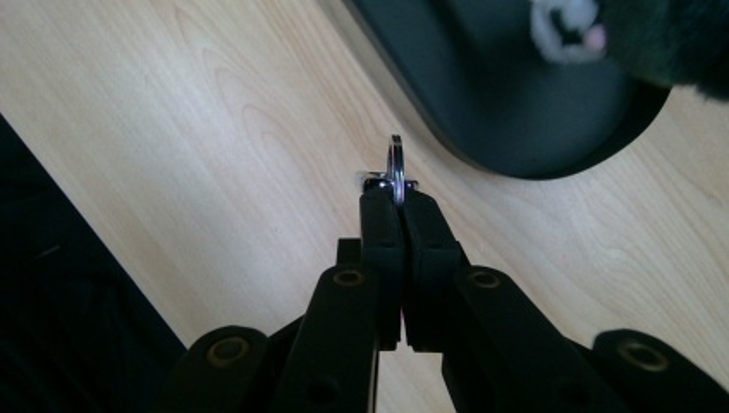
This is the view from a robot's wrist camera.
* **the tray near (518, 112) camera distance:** 246 mm
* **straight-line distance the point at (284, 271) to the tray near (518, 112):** 191 mm
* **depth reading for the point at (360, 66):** 246 mm
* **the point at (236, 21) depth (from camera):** 244 mm
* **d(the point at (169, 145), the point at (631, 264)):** 329 mm
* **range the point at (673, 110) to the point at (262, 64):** 275 mm
